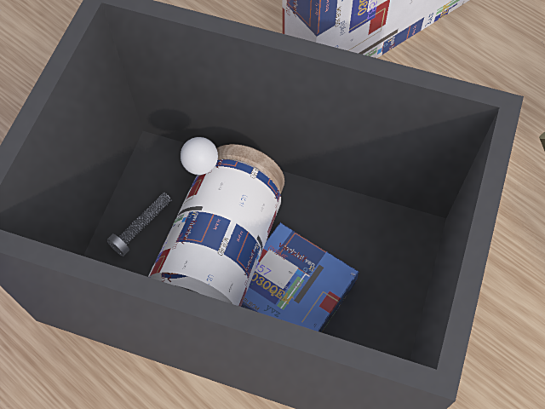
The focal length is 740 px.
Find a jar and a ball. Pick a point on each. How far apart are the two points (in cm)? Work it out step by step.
Jar: pixel (223, 226), depth ~ 51.9 cm
Ball: pixel (198, 155), depth ~ 53.4 cm
Offset in the image plane ~ 5.4 cm
Depth offset = 53.4 - 51.9 = 1.5 cm
Distance = sqrt(offset in the image plane**2 + depth offset**2) = sqrt(5.4**2 + 1.5**2) = 5.6 cm
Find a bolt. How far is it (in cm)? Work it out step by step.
Position in the image: (137, 225)
Edges: (113, 249), (167, 195)
Span in the image = sqrt((167 - 113)**2 + (249 - 195)**2) = 76 px
Actual span ~ 6.3 cm
Distance from the camera = focal length * actual span / span in the image = 740 * 6.3 / 76 = 61.3 cm
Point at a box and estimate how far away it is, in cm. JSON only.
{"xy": [298, 281], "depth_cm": 56.4}
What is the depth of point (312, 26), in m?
0.587
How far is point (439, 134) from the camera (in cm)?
50.9
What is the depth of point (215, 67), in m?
0.528
